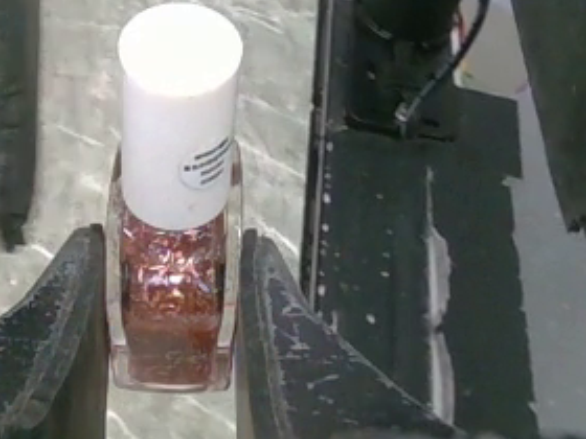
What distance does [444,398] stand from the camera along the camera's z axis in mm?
468

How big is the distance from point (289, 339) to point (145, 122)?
0.105ft

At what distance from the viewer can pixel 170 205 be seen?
0.123 metres

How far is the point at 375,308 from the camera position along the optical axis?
49.2cm

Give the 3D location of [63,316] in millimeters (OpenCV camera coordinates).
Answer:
(-26, 11, 102)

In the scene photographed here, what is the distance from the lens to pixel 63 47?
1.806 ft

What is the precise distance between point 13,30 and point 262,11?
0.507 m

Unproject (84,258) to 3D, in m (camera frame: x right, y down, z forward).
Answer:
(-0.029, 0.005, 0.123)

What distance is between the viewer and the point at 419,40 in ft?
1.942

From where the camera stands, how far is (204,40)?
10.9 cm

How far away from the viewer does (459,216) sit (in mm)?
535

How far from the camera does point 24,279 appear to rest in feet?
1.506

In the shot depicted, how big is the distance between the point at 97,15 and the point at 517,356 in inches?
12.92

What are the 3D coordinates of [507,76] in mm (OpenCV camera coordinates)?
(142, -97, 612)

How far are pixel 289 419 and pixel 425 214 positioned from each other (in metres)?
0.460

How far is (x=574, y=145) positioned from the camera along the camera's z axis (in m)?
0.139
